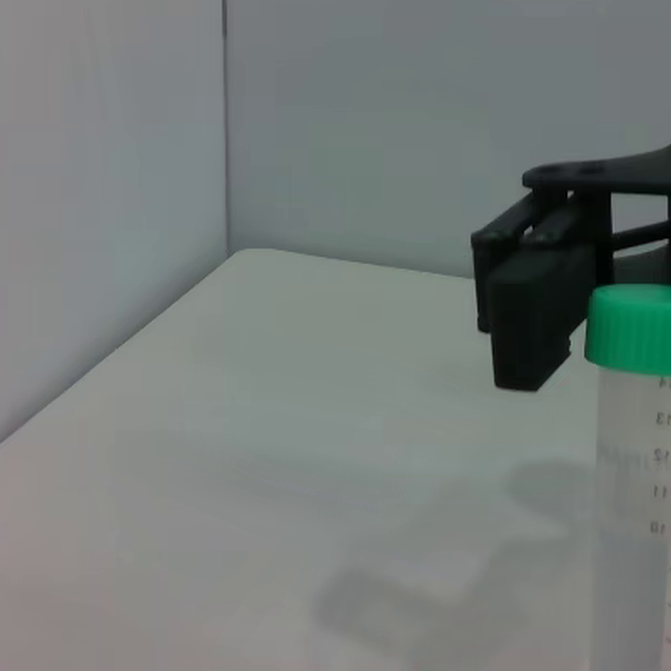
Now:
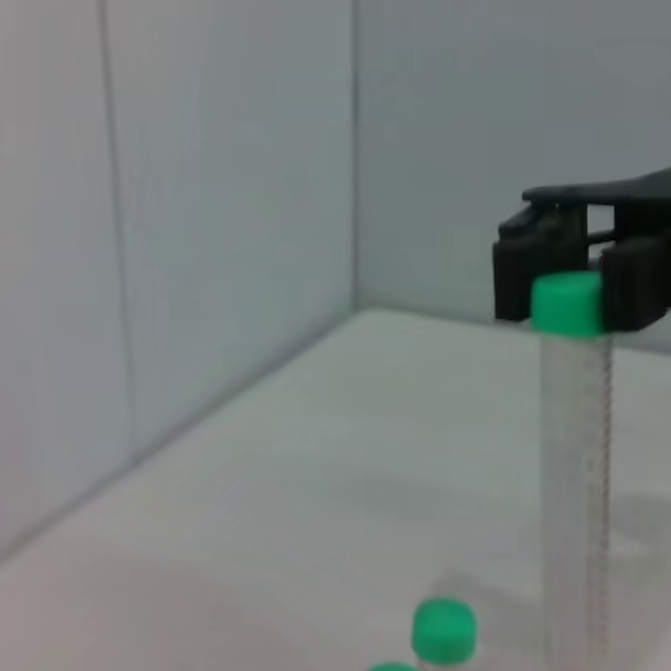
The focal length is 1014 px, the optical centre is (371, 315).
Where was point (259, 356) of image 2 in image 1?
[127, 309]
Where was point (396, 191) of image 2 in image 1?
[273, 115]
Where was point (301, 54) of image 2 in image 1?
out of view
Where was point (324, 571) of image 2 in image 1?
[228, 573]
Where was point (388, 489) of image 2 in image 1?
[290, 465]
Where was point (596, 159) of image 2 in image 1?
[494, 82]
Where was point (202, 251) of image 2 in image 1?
[58, 192]
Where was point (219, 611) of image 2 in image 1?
[107, 636]
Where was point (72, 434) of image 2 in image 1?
out of view
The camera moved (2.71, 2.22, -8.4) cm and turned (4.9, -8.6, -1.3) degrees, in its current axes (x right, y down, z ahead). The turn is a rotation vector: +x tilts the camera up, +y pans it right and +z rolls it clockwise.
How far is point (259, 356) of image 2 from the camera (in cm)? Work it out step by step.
In image 1: (127, 309)
Lens distortion: small
Corrected for the turn = (127, 309) rotated by (-4.9, 8.6, 1.3) degrees = (282, 391)
Disparity in y = 391 − 356 = 35 px
Pixels from centre = 391 − 315 = 76 px
Depth = (focal length × move down − pixels from centre × move ahead) / disparity = (1014 × 2.22 − 76 × (-8.4)) / 35 = (2251.08 − (-638.4)) / 35 = 2889.48 / 35 = 82.6 cm
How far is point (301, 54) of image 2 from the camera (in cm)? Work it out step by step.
In image 1: out of view, so can't triangulate
Estimated depth ≈ 82.2 cm
